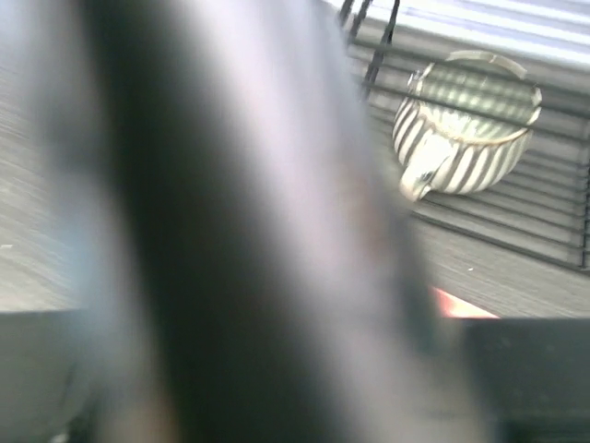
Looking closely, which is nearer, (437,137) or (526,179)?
(437,137)

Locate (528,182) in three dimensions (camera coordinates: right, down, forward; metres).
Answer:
(0.211, -0.035, 0.324)

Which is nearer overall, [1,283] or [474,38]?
[1,283]

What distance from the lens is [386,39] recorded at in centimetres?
39.7

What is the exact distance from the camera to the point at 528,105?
256 mm

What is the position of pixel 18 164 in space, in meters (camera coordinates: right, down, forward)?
(-0.282, -0.057, 0.363)

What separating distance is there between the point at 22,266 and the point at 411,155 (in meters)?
0.344

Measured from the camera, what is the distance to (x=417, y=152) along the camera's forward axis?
0.260 m

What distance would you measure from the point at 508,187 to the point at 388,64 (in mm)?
181

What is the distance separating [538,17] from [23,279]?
1.845 feet

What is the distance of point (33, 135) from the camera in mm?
379

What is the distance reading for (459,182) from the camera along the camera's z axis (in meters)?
0.268

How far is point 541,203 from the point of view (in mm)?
315

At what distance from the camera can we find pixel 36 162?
1.192ft

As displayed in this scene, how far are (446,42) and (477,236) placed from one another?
0.780 ft

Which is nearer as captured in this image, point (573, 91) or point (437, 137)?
point (437, 137)

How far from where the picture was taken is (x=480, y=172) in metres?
0.257

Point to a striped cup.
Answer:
[466, 111]
